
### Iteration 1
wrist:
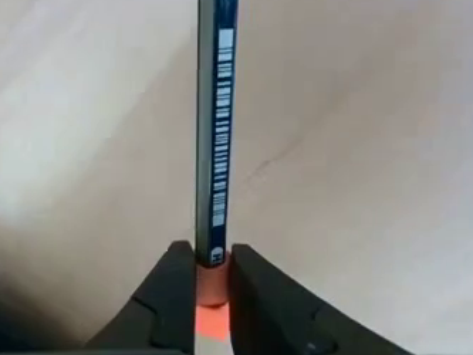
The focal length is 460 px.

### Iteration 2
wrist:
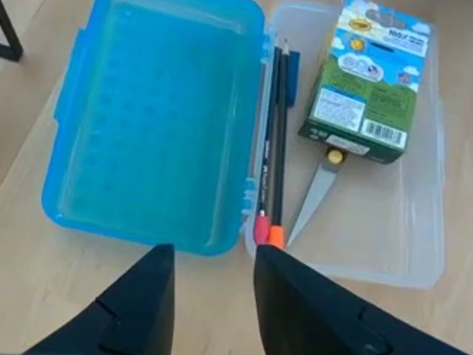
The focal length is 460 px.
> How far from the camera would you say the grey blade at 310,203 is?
Maybe 14.1 inches.
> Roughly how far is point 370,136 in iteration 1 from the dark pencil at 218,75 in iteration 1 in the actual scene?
About 3.5 inches apart.
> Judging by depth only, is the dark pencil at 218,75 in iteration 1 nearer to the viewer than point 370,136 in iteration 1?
yes
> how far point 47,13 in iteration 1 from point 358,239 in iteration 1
Roughly 5.3 inches in a straight line.
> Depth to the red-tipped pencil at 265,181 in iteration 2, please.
13.7 inches.
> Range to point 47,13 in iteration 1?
It's about 5.7 inches away.
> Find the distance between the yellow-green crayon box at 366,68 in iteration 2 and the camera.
14.3 inches, roughly.
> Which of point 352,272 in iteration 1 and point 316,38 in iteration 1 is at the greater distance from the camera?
That's point 352,272 in iteration 1.
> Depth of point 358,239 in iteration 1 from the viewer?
6.9 inches.
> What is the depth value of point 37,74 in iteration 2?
14.3 inches.
